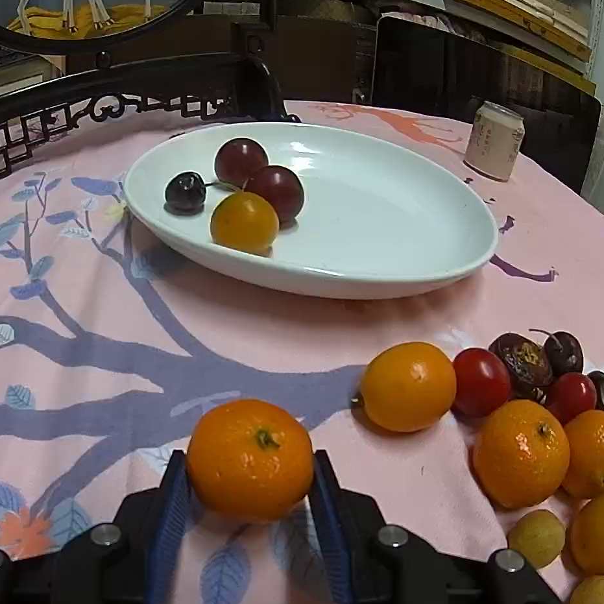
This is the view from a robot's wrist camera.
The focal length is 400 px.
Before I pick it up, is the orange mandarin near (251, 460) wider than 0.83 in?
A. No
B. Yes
B.
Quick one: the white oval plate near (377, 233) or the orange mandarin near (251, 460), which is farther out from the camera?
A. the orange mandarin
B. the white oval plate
B.
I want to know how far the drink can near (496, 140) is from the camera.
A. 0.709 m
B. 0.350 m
B.
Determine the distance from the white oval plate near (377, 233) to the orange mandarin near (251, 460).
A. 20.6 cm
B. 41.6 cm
A.
